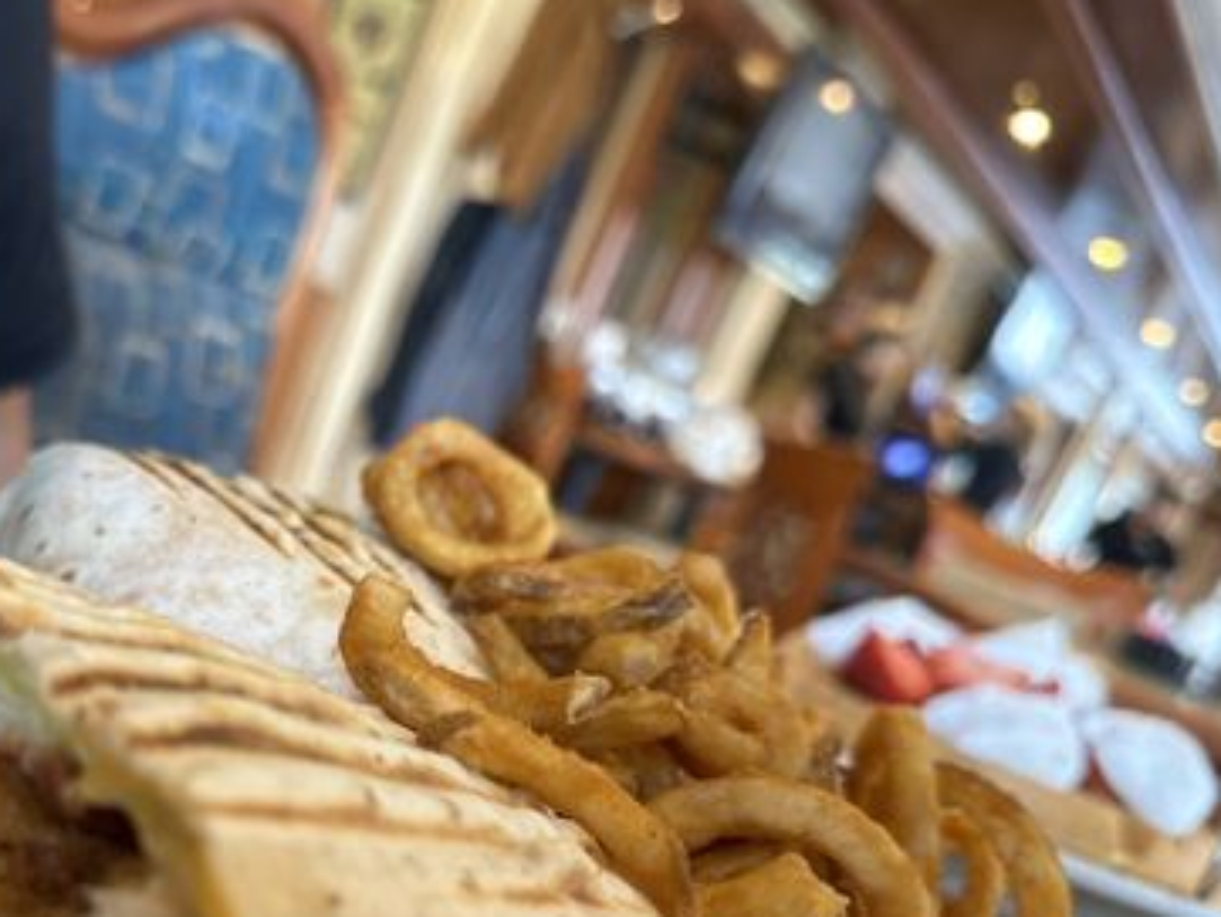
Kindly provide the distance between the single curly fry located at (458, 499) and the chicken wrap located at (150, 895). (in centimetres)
21.9 cm
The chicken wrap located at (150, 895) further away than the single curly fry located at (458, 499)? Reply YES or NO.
NO
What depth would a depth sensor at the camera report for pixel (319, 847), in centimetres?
25.4 cm
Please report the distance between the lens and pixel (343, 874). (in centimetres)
25.4 cm
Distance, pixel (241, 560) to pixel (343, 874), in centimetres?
15.2 cm
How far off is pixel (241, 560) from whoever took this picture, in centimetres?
39.8 cm
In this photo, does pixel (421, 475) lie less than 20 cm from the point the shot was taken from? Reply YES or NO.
NO
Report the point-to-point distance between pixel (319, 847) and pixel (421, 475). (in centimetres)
21.4 cm
